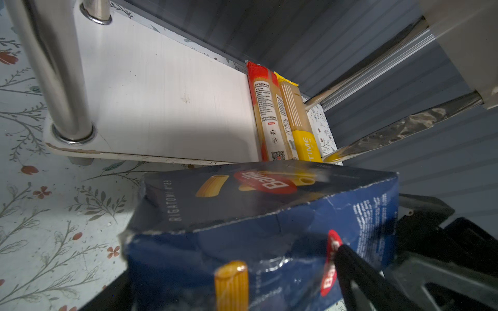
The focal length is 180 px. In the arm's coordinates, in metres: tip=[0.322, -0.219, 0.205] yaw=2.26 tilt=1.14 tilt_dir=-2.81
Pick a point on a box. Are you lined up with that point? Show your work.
Box: at (268, 215)
Where the gripper would land if it went straight down: (247, 256)
Offset right in the image ≈ -0.006 m (measured in the arm's xy plane; from this camera angle, the point appears right of the landing spot)
Offset up in the image ≈ 0.014 m
Image right, in the arm's axes = (cos(yaw), sin(yaw)) = (cos(2.26), sin(2.26)) = (-0.636, 0.772)
Image up, in the arm's axes = (-sin(yaw), cos(yaw)) = (-0.772, -0.636)
Move = offset right * image right + offset up * image up = -0.006 * (-0.636, 0.772) + 0.014 * (-0.772, -0.636) = (-0.007, -0.014) m
Target = tip + move = (0.322, -0.219) + (-0.007, -0.014) = (0.315, -0.233) m
Distance to move = sqrt((-0.007)^2 + (-0.014)^2) = 0.016 m
Lined up (within 0.02 m)? 0.016 < 0.02, so yes
